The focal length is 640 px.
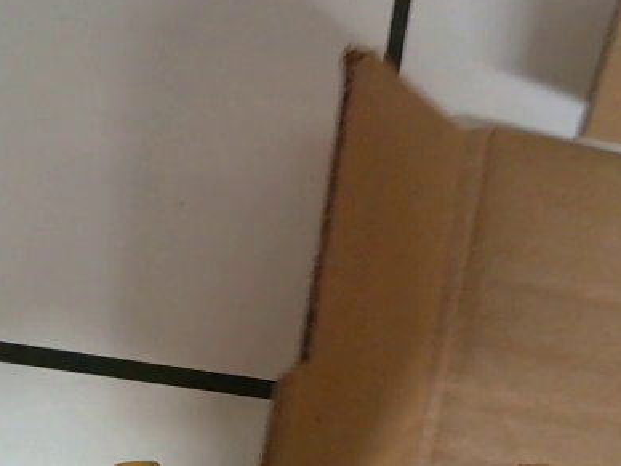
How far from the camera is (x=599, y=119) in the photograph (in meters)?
0.140

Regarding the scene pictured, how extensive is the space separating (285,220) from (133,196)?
31 millimetres

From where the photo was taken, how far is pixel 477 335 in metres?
0.136

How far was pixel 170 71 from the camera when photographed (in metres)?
0.132

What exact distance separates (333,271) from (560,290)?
67mm

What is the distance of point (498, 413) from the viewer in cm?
13.5

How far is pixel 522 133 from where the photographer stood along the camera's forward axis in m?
0.139

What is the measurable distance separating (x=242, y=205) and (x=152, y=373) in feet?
0.128

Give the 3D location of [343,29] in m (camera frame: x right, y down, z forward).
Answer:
(0.007, -0.043, 0.136)

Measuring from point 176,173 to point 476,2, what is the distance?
2.93 inches

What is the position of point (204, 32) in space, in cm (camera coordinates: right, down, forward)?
(-2.2, -4.1, 13.3)

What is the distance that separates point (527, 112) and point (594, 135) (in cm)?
1.6

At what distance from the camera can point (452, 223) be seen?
135mm

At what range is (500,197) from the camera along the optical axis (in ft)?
0.451

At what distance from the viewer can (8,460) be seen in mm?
125

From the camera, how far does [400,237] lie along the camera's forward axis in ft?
0.378

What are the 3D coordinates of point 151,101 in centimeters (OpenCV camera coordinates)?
(-3.2, -2.7, 13.1)
